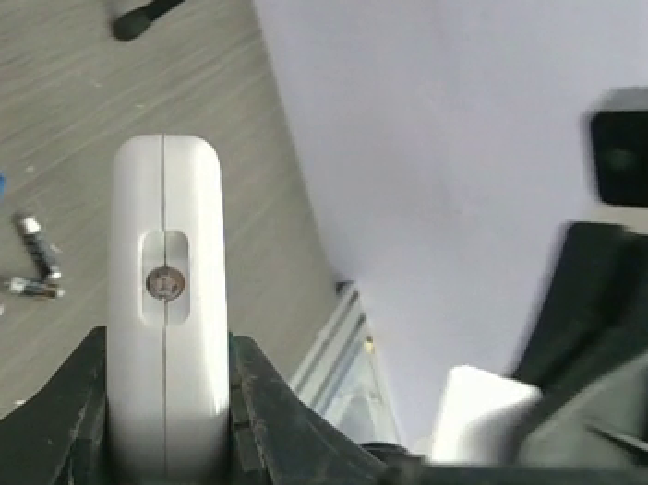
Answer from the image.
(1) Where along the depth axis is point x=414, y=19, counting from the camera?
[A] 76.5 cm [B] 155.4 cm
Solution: A
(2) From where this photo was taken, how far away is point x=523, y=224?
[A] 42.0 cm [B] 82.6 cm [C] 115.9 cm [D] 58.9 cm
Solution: B
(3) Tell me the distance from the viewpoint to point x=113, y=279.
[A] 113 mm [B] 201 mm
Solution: A
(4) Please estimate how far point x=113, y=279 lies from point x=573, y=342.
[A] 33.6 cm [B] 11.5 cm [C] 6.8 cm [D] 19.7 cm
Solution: D
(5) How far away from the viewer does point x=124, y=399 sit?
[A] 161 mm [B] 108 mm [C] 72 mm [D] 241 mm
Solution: B
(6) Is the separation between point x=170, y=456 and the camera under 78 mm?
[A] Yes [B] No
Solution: B
